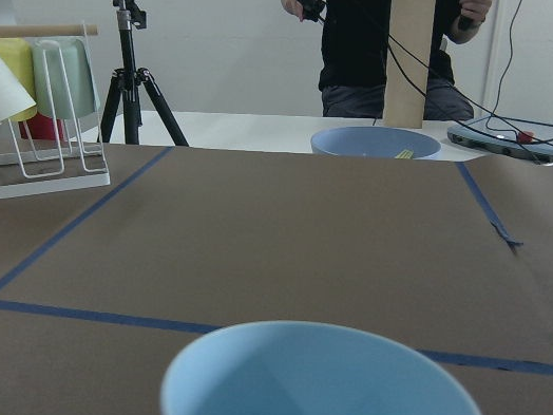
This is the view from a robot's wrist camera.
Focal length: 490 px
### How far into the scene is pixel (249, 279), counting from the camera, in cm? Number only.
38.3

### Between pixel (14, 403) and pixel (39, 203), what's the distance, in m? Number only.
0.297

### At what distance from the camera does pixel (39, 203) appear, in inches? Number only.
20.3

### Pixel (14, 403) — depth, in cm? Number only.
26.3

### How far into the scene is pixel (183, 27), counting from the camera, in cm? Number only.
246.7

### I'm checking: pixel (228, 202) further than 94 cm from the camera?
No

